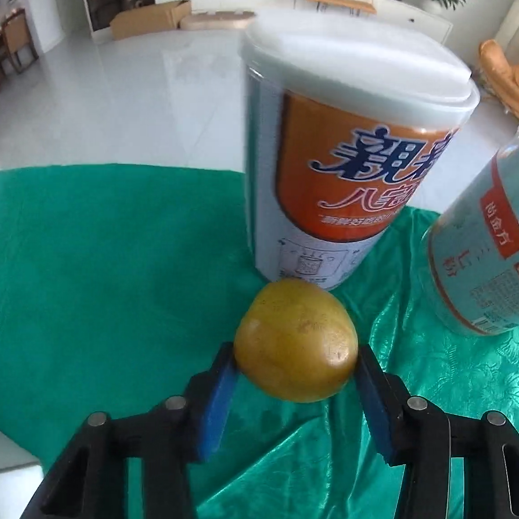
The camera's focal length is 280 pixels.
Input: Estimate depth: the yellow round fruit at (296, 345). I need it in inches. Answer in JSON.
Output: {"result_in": 3.5}
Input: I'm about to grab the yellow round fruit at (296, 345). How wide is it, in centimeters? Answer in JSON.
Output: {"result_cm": 4.5}
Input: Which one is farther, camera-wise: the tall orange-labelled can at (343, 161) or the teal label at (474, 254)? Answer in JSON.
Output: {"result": "teal label"}
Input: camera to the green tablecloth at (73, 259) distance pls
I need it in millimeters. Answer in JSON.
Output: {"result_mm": 117}
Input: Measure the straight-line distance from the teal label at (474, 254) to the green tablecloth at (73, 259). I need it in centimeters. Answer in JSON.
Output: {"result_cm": 20.1}
